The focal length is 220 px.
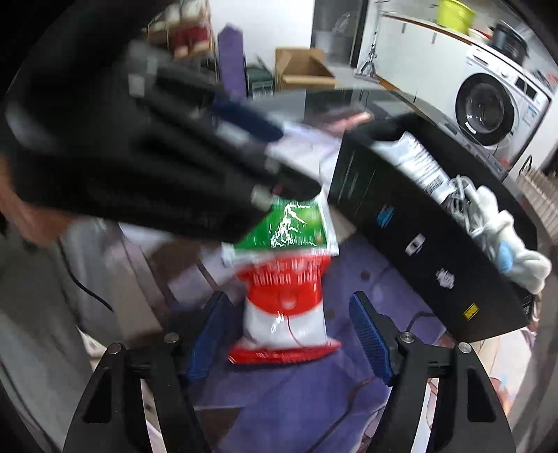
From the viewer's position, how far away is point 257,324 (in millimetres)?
110

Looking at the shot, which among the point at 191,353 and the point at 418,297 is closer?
the point at 191,353

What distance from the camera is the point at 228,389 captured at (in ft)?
0.344

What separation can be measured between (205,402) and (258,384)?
0.125ft

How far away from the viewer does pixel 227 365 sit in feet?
0.370

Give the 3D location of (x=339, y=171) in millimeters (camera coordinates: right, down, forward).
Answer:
(37, -51, 147)

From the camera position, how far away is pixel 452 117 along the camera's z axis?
0.926 meters

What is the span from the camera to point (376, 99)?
0.388 metres

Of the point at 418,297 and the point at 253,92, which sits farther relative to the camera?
the point at 253,92

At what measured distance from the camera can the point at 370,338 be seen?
84mm

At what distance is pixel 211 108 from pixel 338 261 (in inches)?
5.34

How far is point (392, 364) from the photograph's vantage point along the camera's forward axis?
0.063 metres

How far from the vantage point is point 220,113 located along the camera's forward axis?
0.113 m

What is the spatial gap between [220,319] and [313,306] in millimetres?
50

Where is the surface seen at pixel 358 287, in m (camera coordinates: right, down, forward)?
(0.049, 0.032, 0.143)

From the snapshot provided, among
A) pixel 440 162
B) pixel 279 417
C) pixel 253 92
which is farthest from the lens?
pixel 253 92

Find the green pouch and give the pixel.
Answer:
(289, 228)

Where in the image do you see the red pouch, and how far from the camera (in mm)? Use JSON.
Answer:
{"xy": [284, 307], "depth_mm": 113}

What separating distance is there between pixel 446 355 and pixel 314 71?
4.885 ft
